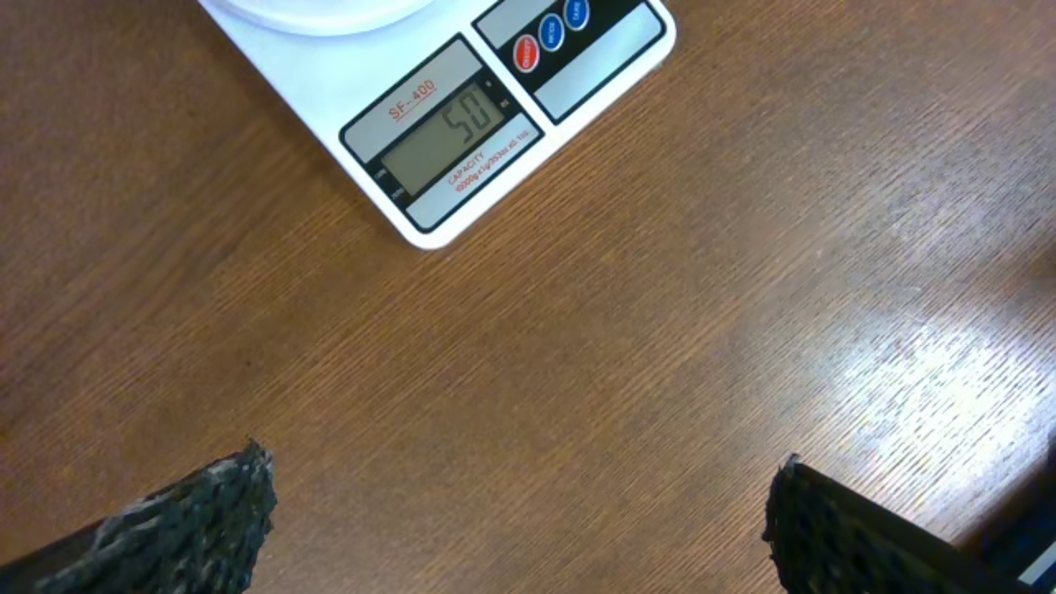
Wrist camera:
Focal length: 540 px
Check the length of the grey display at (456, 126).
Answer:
5.2 cm.
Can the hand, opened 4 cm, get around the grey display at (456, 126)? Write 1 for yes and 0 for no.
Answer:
1
